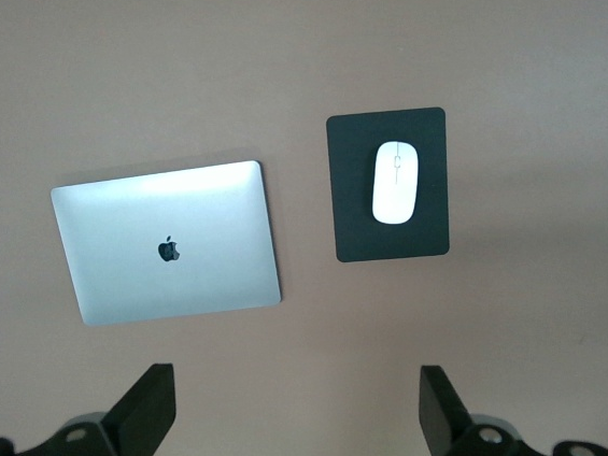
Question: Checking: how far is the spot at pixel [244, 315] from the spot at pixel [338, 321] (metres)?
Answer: About 0.142 metres.

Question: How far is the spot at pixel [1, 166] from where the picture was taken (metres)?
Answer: Depth: 0.616 metres.

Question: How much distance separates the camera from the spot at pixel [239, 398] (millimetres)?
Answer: It's about 663 millimetres away.

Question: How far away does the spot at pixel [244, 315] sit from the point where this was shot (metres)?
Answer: 0.637 metres, roughly.

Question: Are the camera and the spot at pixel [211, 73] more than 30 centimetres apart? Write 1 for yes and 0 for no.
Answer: 1

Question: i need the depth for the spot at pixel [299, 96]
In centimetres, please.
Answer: Roughly 57.4 centimetres.

